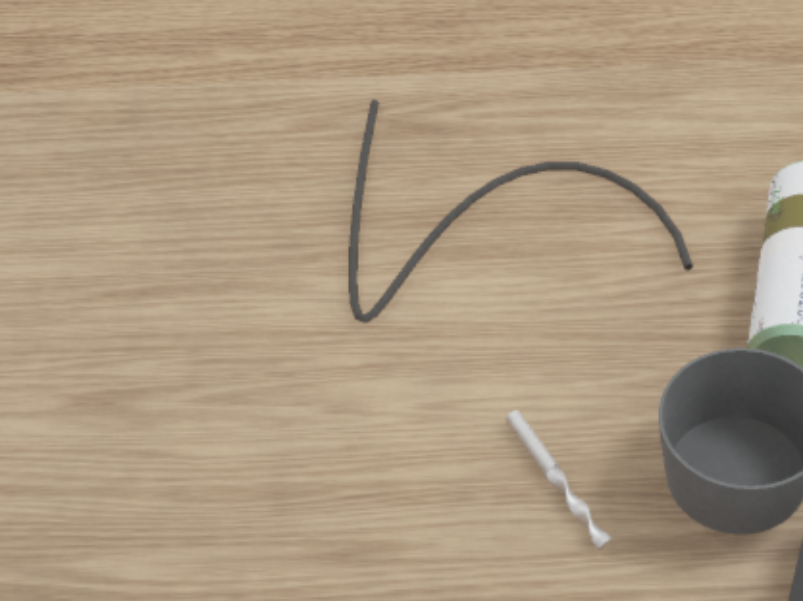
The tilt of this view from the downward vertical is 39°.
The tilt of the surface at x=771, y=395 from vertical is 7°.
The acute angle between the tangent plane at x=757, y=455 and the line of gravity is 90°.
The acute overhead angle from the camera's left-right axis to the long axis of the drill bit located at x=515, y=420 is 62°.
